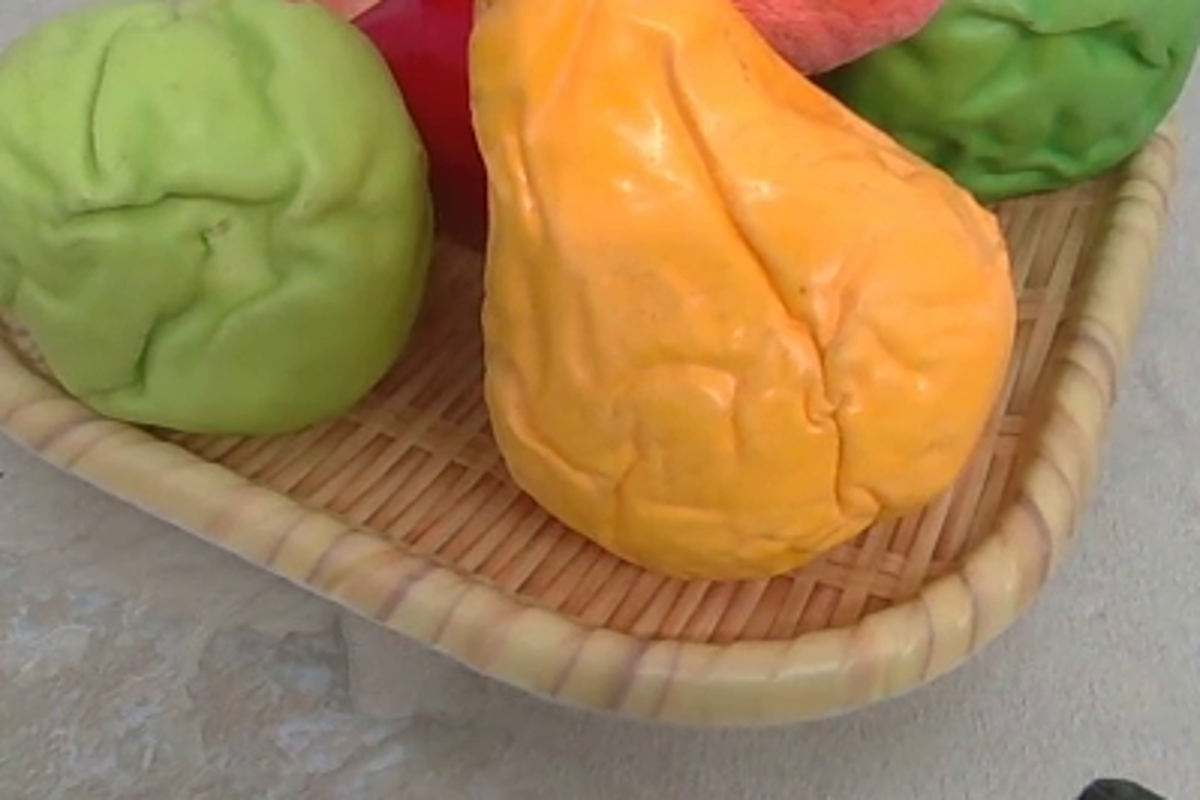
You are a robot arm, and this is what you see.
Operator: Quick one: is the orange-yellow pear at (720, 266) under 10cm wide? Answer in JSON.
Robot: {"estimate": true}
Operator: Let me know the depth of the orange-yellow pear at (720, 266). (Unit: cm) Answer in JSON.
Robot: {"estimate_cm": 13.4}
